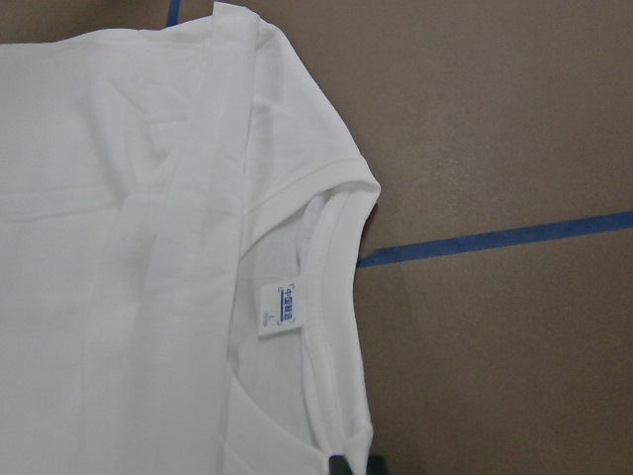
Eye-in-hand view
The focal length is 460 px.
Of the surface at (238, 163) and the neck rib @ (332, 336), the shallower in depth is the neck rib @ (332, 336).
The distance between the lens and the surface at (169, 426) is 21.6 cm.
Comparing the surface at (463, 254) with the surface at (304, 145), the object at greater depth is the surface at (304, 145).
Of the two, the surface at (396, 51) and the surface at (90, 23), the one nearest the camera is the surface at (396, 51).
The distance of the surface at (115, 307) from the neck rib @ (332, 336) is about 12.5 cm.
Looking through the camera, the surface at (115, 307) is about 25.6 cm away.
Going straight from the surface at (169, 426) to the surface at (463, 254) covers 17.2 cm.
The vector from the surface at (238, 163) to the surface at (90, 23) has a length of 25.3 cm.
